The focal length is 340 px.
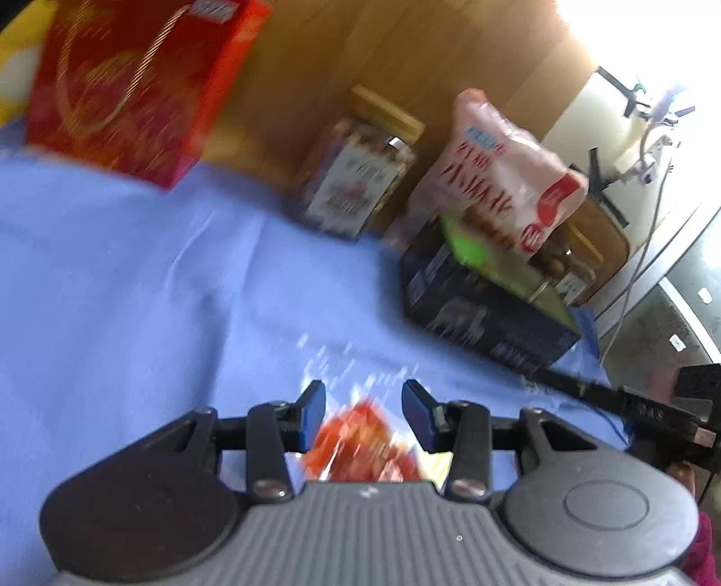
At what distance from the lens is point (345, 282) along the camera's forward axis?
31.2cm

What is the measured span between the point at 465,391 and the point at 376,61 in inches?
14.44

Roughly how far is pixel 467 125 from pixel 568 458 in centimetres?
37.9

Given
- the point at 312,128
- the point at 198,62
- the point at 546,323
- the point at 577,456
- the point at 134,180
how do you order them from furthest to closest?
the point at 312,128, the point at 546,323, the point at 134,180, the point at 198,62, the point at 577,456

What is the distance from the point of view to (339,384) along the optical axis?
8.70 inches

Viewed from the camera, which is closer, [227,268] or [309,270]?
[227,268]

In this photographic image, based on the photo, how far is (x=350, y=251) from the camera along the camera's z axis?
0.368 meters

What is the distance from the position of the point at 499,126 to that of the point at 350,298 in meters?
0.272

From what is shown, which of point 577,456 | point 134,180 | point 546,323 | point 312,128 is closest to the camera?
point 577,456

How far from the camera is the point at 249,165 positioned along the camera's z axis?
0.366m

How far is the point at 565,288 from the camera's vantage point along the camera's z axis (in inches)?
17.94

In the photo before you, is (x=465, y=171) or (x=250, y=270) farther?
(x=465, y=171)

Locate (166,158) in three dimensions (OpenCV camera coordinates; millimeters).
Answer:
(-182, -135, 240)

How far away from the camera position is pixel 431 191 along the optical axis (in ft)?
1.274

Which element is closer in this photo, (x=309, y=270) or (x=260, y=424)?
(x=260, y=424)

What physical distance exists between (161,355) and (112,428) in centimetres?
5.2

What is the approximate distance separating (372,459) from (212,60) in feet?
1.027

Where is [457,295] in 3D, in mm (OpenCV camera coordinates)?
(81, -13, 300)

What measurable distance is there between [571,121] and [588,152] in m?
0.068

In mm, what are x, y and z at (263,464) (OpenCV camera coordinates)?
(-24, 35, 67)

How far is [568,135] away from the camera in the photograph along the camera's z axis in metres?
0.390

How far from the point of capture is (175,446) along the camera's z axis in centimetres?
7.3

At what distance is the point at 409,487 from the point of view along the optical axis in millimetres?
61
